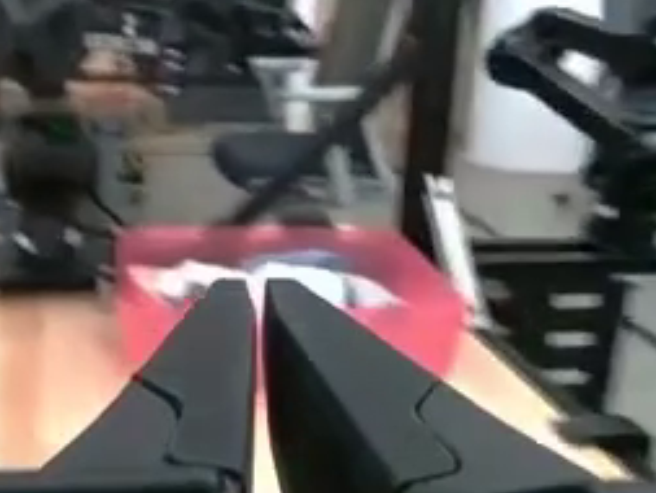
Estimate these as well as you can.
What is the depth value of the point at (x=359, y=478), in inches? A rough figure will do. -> 3 inches.
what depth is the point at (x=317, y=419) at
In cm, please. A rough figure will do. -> 8 centimetres.
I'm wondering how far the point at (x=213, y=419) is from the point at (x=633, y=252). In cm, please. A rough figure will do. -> 96 centimetres.
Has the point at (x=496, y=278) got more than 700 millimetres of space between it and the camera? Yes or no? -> Yes.
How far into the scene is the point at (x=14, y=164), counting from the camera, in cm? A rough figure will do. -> 71 centimetres.
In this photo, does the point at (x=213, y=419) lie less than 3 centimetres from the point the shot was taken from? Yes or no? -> No.
